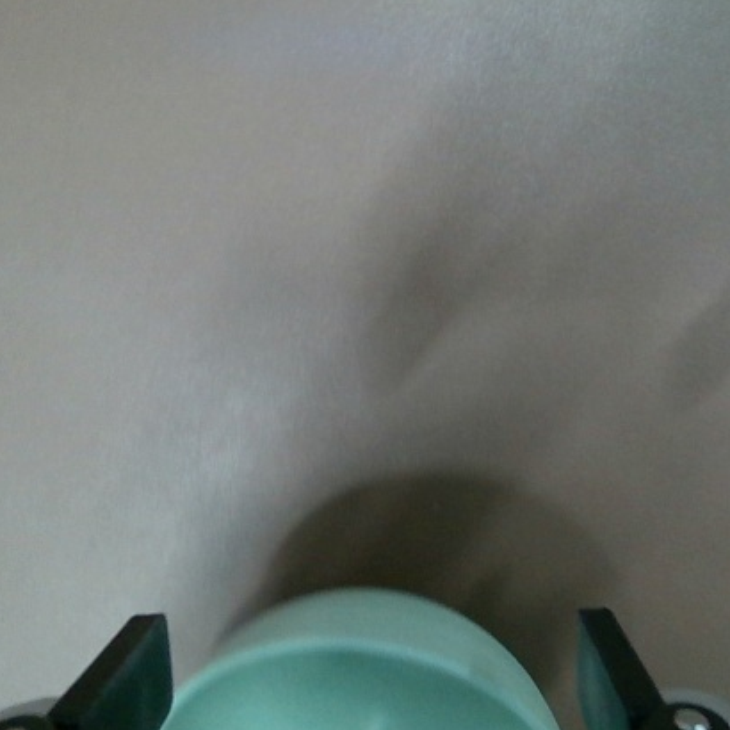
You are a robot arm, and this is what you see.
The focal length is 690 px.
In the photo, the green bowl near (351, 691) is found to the left of the gripper.
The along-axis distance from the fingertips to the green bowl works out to 0.067 m.
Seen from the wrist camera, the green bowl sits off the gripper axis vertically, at 0.060 m down.
